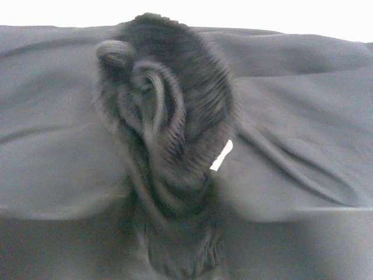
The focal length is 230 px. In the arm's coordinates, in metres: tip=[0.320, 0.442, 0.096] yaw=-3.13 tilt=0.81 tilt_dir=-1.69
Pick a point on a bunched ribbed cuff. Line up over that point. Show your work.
Bunched ribbed cuff: pixel (169, 116)
Where the gripper would land: (176, 168)
Offset right in the picture: about -0.006 m
Offset up in the picture: about 0.034 m
Picture right, in the arm's axes = (cos(yaw), sin(yaw)) = (cos(-3.13), sin(-3.13)) = (-1.000, -0.012)
Picture up, in the arm's axes = (-sin(yaw), cos(yaw)) = (0.012, -1.000)
Move = offset right * picture right + offset up * picture up = -0.006 * (-1.000, -0.012) + 0.034 * (0.012, -1.000) = (0.006, -0.034) m
Target = tip + move = (0.320, 0.442) + (0.006, -0.034) = (0.326, 0.408) m
Length of the move = sqrt(0.006^2 + (-0.034)^2) = 0.035 m
Lined up to begin with (within 0.02 m)? 0.035 >= 0.02, so no
